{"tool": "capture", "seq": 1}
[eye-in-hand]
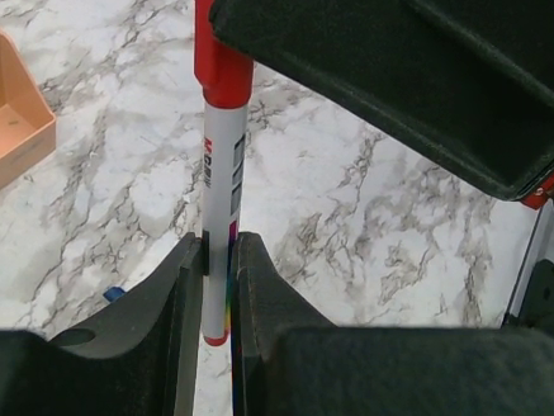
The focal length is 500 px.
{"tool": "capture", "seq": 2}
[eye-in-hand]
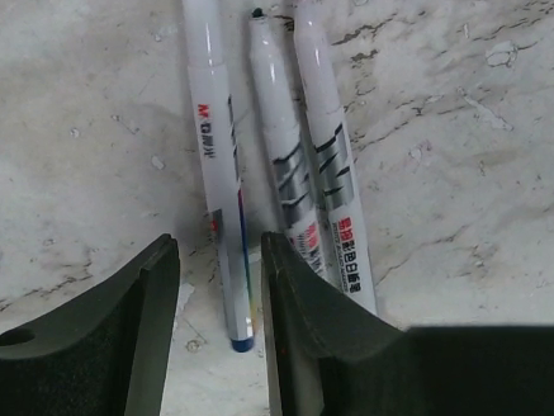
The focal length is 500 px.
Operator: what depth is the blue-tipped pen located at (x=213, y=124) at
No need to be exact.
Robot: 13 cm.
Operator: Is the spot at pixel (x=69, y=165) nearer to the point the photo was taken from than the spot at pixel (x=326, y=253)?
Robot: Yes.
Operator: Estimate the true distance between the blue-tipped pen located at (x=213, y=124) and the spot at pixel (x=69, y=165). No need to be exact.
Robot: 4 cm.
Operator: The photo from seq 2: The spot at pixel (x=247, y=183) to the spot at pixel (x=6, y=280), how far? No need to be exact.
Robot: 8 cm.
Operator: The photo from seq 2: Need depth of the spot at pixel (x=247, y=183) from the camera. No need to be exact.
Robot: 15 cm.
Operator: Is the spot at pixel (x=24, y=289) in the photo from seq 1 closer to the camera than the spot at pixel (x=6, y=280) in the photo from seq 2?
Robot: No.
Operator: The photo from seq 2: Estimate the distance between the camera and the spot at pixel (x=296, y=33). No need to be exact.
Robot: 12 cm.
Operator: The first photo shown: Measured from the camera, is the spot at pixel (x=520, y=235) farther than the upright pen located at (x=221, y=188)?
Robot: Yes.
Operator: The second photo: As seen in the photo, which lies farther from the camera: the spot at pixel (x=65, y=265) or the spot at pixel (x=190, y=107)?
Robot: The spot at pixel (x=65, y=265).
